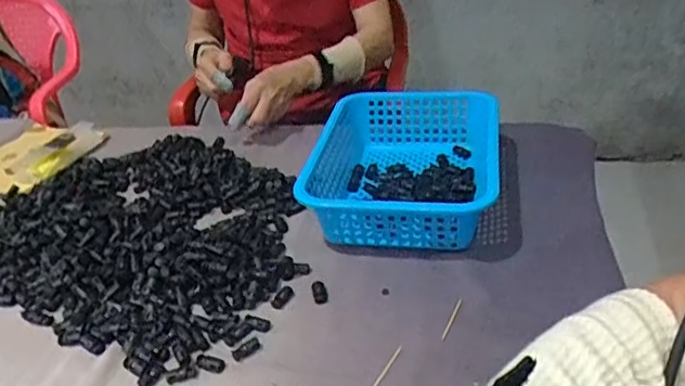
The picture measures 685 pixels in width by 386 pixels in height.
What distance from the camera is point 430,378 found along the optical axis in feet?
1.809

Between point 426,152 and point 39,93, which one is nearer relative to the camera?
point 426,152

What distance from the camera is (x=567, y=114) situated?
1.873 m

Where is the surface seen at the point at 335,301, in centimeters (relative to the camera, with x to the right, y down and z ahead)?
(-0.7, 11.3, 64.5)

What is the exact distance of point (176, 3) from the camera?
1.791 m

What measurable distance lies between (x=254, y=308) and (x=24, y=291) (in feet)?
0.891

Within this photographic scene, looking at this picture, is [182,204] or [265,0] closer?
[182,204]

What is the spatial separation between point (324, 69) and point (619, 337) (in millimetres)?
776

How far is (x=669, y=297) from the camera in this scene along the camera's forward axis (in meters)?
0.295

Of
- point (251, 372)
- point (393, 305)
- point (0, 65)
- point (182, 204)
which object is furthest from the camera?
point (0, 65)

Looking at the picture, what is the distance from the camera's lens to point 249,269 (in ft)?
2.210

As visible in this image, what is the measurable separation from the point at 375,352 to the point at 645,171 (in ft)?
5.453

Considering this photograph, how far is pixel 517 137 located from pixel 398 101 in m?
0.184

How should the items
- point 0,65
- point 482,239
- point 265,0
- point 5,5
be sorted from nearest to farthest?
point 482,239 → point 265,0 → point 0,65 → point 5,5

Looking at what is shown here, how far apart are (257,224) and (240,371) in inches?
9.02

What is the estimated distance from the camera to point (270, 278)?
0.674m

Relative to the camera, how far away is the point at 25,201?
2.759ft

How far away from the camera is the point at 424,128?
89.6 cm

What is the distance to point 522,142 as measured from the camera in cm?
90.8

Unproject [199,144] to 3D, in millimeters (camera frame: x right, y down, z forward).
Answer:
(-220, -75, 964)

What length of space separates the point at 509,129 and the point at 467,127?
8.2 cm

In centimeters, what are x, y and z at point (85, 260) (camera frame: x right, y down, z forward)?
(-29.0, 7.6, 70.3)
